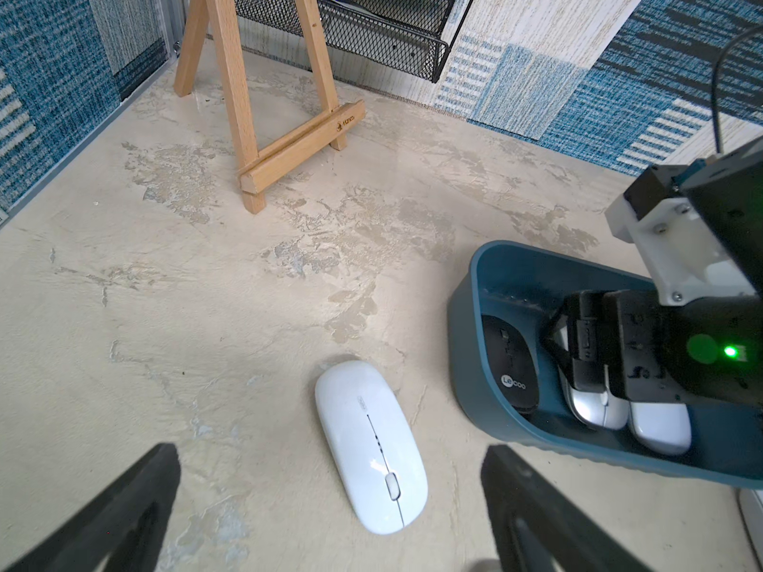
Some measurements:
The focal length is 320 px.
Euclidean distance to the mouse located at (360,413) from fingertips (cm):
13.8
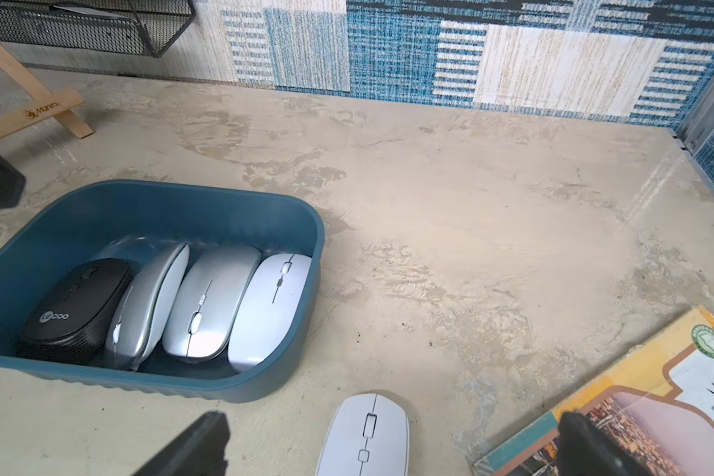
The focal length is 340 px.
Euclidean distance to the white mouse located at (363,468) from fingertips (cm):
15.0
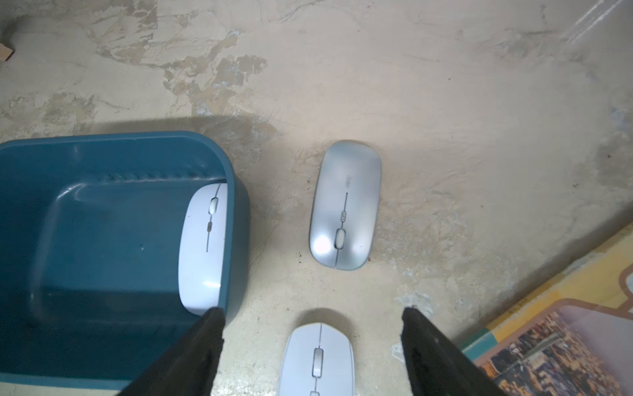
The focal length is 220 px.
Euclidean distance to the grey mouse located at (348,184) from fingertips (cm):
12.2
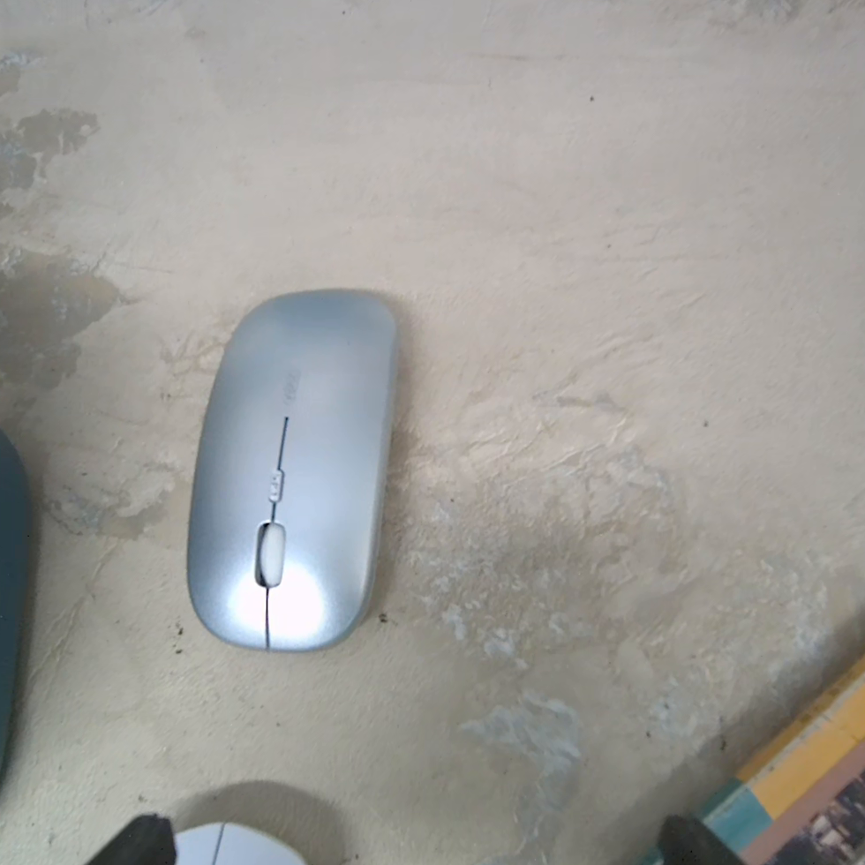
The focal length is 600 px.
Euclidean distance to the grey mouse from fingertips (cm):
9.8
